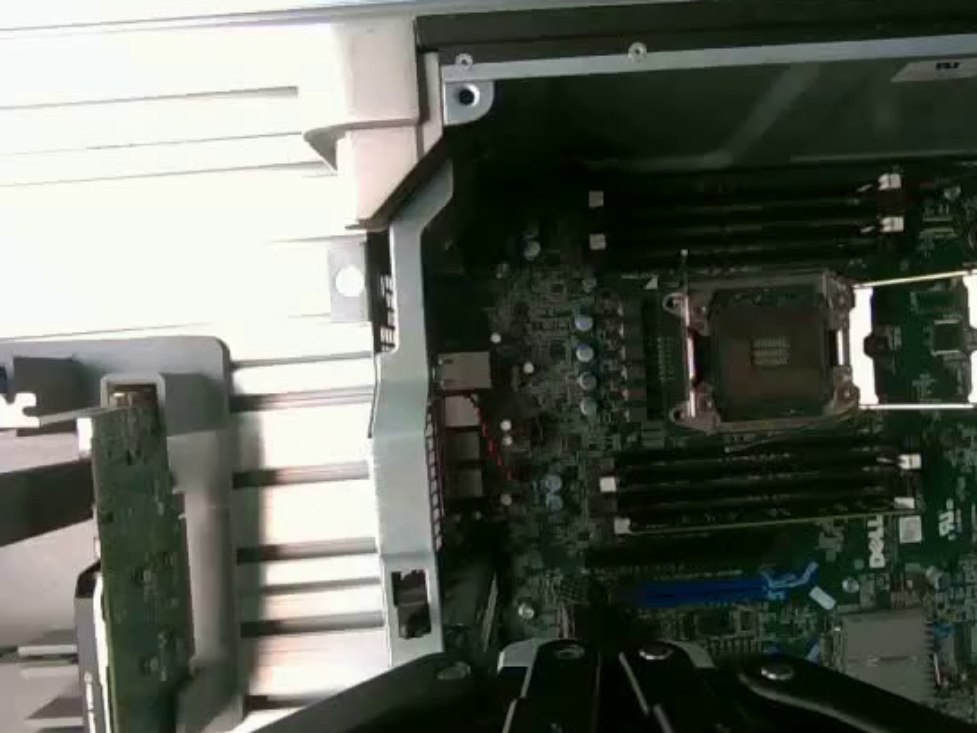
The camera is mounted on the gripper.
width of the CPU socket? ~82 millimeters.
